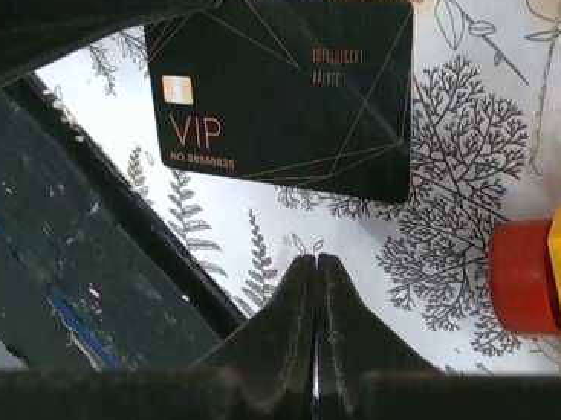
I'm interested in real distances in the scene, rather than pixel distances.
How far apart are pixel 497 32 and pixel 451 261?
2.44 inches

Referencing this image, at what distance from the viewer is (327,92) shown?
0.161 meters

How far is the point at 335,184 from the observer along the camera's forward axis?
171mm

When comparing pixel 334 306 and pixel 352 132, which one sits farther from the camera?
pixel 352 132

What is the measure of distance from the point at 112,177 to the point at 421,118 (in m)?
0.124

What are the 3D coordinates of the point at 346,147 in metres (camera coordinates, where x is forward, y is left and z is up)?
(0.165, -0.018, 0.017)

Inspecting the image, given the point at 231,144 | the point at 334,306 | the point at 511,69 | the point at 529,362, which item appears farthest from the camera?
the point at 231,144

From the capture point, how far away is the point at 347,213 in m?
0.173

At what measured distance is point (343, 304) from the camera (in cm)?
10.8

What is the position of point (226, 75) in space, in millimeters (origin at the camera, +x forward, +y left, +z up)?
(176, 15, 39)

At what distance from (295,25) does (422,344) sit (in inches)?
3.89

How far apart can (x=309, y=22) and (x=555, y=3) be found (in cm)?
6.1

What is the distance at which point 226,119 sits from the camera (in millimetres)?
182

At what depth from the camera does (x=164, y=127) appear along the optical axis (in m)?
0.196

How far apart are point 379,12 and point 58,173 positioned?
0.148 metres

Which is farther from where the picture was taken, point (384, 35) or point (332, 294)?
point (384, 35)

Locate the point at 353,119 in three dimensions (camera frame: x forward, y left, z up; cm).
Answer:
(16.0, -2.0, 2.4)

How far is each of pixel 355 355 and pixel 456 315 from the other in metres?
0.091

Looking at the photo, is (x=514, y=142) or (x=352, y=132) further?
(x=352, y=132)

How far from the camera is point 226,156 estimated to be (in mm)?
188

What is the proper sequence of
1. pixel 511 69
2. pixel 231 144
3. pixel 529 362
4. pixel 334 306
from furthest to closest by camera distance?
pixel 231 144 → pixel 529 362 → pixel 511 69 → pixel 334 306

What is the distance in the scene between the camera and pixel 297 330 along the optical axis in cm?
9.7

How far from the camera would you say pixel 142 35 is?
7.35 inches
